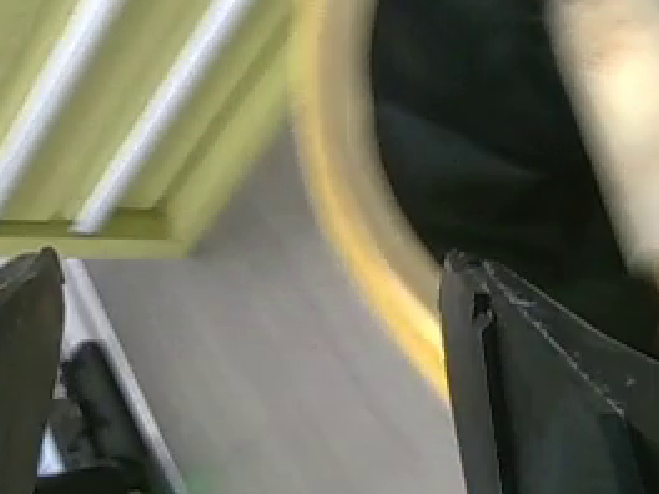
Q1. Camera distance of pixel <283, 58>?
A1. About 0.424 m.

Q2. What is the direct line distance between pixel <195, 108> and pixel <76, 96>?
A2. About 0.060 m.

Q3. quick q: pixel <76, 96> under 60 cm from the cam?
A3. Yes.

